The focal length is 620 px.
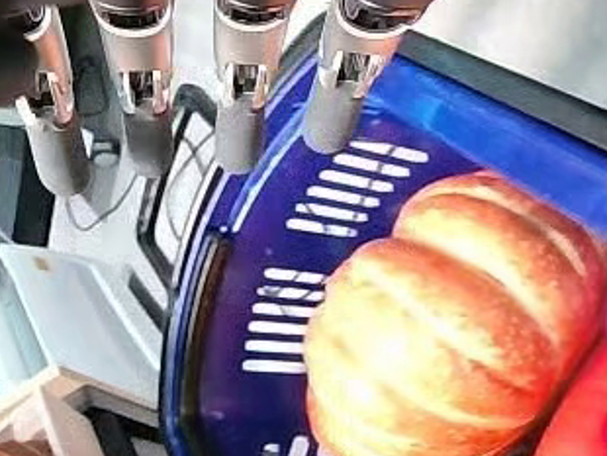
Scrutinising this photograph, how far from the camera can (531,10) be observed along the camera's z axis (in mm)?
694

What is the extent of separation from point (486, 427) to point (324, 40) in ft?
0.986

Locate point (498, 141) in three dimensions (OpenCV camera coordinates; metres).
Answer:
(0.083, -0.036, 0.299)

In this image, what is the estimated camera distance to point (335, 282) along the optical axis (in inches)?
16.01

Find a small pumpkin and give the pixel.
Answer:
(453, 333)

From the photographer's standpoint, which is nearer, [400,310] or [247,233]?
[400,310]

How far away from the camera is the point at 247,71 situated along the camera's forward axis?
0.149 metres

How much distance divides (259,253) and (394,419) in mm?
157

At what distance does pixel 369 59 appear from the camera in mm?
151

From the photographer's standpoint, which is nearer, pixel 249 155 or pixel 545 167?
pixel 249 155

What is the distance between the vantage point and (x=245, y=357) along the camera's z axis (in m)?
0.486

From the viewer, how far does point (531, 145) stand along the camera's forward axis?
0.284 meters

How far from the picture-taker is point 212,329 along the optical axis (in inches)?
18.34

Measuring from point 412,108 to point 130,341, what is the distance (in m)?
0.874

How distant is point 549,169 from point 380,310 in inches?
5.16

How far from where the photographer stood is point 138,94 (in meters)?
0.154

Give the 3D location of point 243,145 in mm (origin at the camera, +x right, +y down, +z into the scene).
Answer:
(-16, -22, 172)
